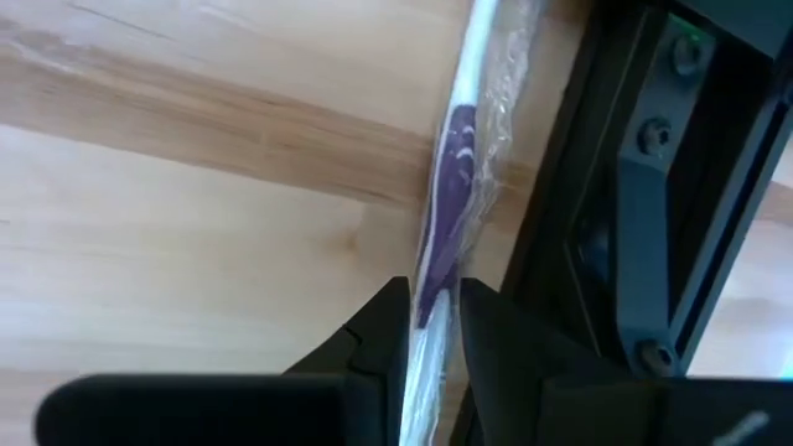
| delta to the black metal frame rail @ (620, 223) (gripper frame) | Right 4.3 centimeters, then up 2.2 centimeters, then back 0.6 centimeters. |
